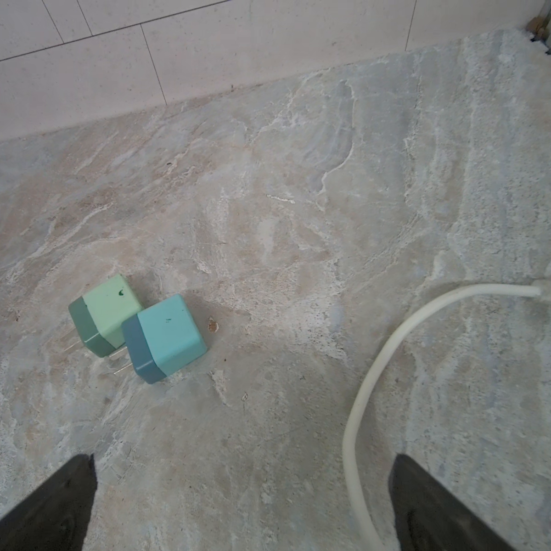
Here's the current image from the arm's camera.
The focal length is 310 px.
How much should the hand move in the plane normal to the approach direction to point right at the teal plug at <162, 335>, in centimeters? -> 4.4 to the left; 2.4 down
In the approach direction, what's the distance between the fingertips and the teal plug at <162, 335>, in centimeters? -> 10.7
